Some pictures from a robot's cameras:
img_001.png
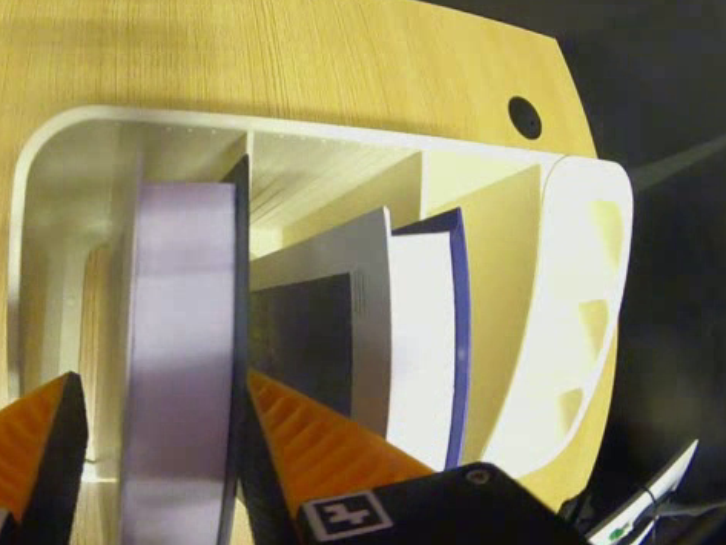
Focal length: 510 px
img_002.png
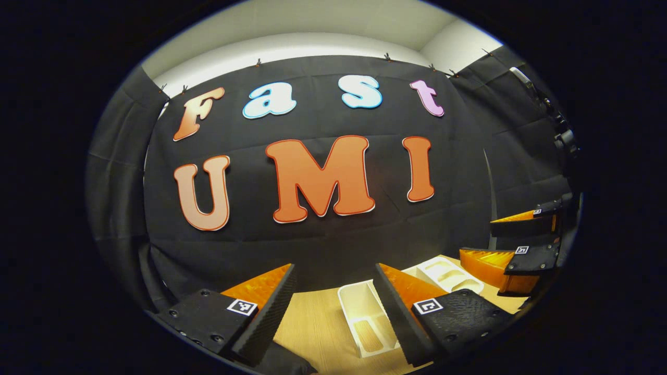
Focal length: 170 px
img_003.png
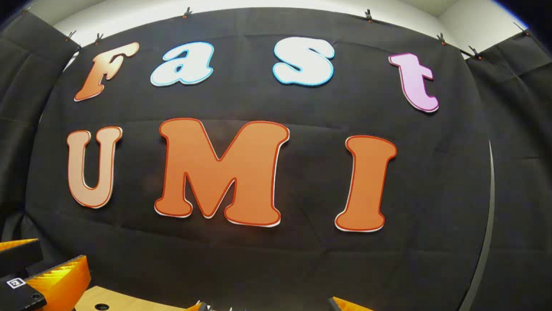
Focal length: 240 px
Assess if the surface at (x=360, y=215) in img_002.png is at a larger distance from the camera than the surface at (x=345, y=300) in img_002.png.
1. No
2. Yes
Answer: 2. Yes
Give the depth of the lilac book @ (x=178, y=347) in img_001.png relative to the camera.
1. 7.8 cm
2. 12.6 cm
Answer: 2. 12.6 cm
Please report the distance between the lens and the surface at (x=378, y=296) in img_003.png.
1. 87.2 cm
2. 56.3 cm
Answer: 2. 56.3 cm
